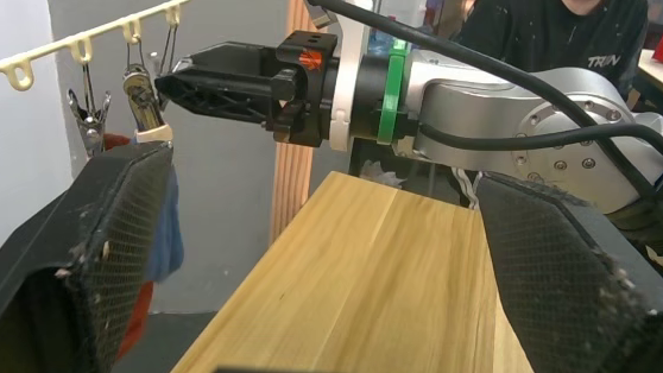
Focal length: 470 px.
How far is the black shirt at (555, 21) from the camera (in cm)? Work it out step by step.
True size ≈ 37.2 cm
Edges: (478, 0), (642, 45)
Apparent size = sqrt((642 - 478)^2 + (45 - 0)^2) = 170 px
Distance from the camera = focal length * true size / apparent size = 470 * 37.2 / 170 = 102.8 cm
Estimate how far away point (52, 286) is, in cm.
6.1
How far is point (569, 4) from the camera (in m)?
0.921
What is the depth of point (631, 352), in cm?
6.2
